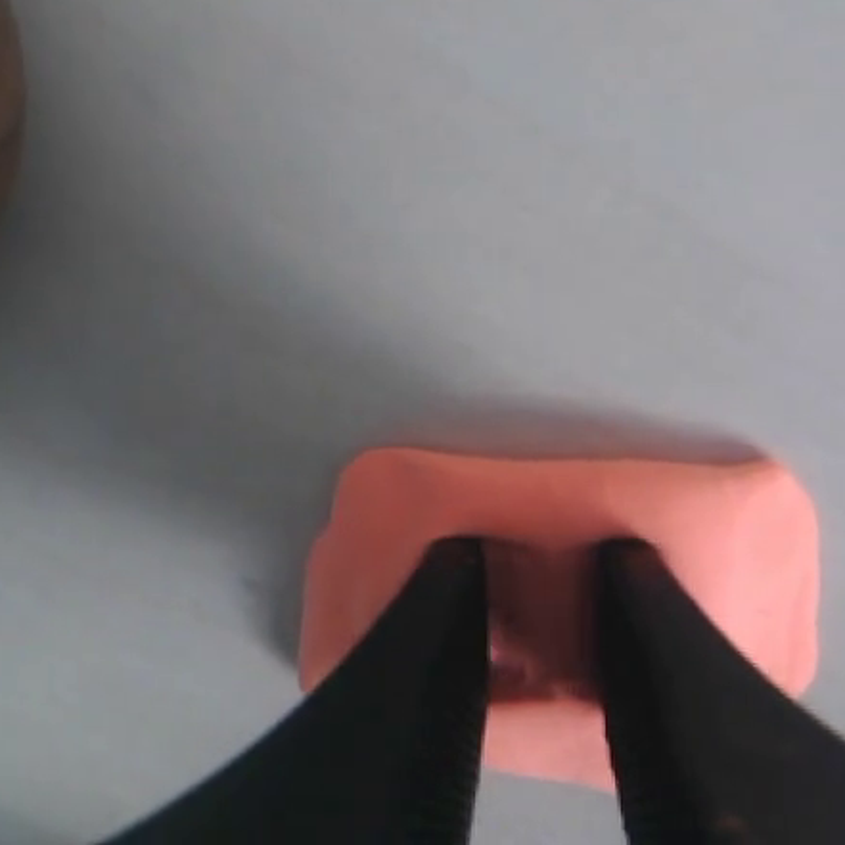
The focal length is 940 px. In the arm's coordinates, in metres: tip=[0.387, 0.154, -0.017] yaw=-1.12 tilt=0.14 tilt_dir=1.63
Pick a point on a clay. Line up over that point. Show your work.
Clay: at (740, 529)
Where the gripper would land: (548, 612)
Gap right in the picture ~ 0.022 m
Gap up in the picture ~ 0.014 m
Picture right, in the arm's axes = (cos(yaw), sin(yaw)) = (cos(-1.12), sin(-1.12)) = (0.436, -0.900)
Picture up, in the arm's axes = (-sin(yaw), cos(yaw)) = (0.900, 0.436)
Move = gap right * picture right + gap up * picture up = 0.022 * (0.436, -0.900) + 0.014 * (0.900, 0.436) = (0.022, -0.014) m
Goal = tip + move = (0.387, 0.154) + (0.022, -0.014) = (0.409, 0.140) m
Length of the move = sqrt(0.022**2 + (-0.014)**2) = 0.026 m
Lined up already (within 0.02 m)? 0.026 >= 0.02, so no
